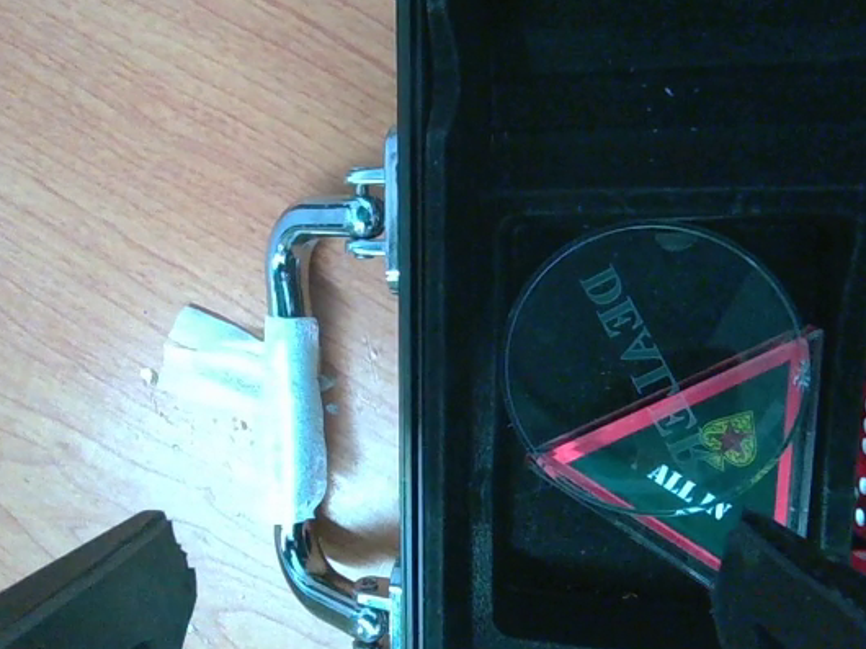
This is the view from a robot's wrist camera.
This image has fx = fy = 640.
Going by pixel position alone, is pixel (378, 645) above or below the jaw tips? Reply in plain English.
In the image, pixel (378, 645) is below the jaw tips.
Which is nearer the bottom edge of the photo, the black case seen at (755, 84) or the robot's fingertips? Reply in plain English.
The robot's fingertips are nearer the bottom of the photo than the black case seen at (755, 84).
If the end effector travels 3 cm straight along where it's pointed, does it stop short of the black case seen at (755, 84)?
yes
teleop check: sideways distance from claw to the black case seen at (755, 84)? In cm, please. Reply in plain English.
My estimate is 6.4 cm to the right.
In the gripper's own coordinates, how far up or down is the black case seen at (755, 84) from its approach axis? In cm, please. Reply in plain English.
Should be 5.8 cm up.
